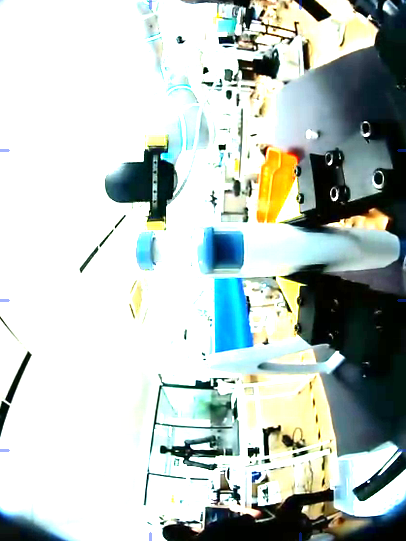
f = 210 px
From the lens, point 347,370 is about 0.3 m away.
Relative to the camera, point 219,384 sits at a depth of 1.6 m.
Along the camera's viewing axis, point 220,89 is 3.5 m out.
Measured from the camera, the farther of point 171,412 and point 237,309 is point 171,412.
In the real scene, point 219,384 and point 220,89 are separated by 5.6 m, point to point.
